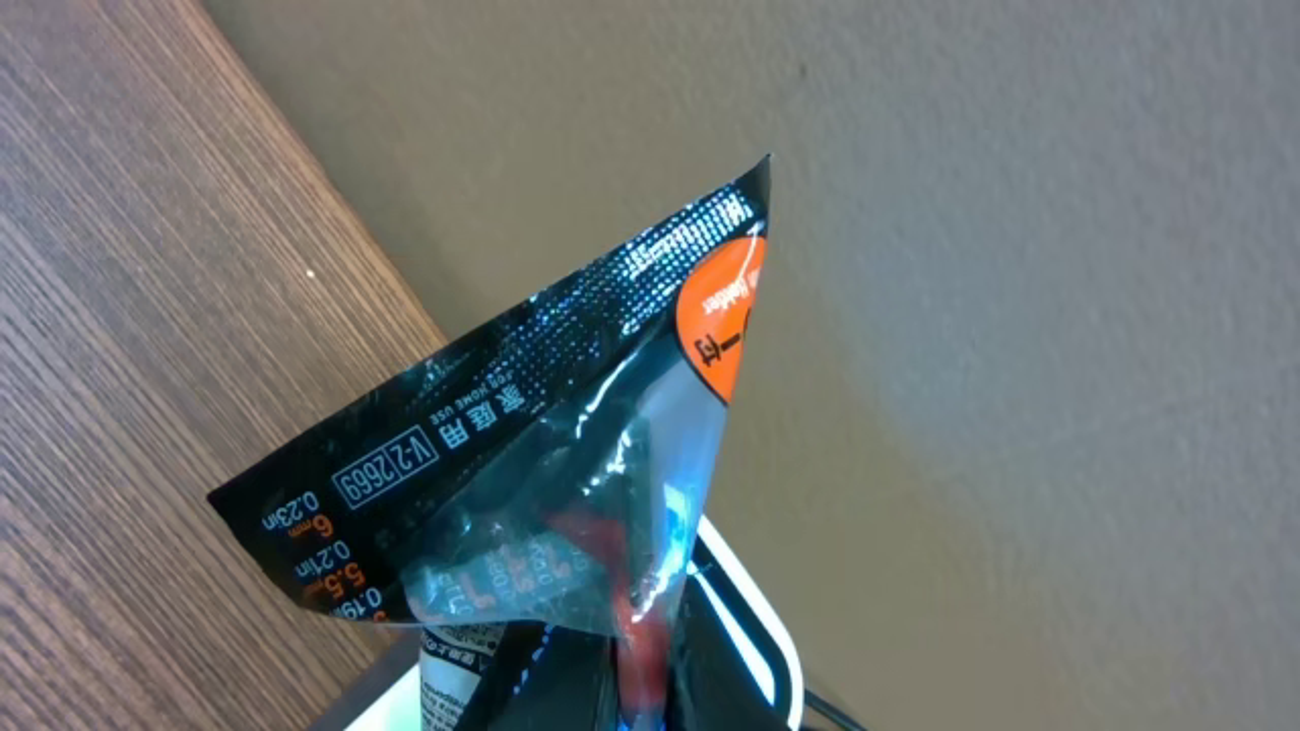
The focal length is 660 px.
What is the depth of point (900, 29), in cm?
17.0
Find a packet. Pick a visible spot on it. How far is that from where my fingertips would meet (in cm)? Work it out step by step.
Where the fingertips would meet: pixel (642, 605), depth: about 9.5 cm
Packet: pixel (484, 500), depth: about 8.1 cm
Ahead = object depth - fingertip depth = 8.1 - 9.5 = -1.4 cm
Right of the fingertips: about -1.9 cm
Down from the fingertips: about -1.8 cm
Distance = sqrt(ahead^2 + right^2 + down^2) = sqrt((-1.4)^2 + (-1.9)^2 + (-1.8)^2) = 3.0 cm
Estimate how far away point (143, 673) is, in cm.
15.8
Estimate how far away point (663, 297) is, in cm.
7.9
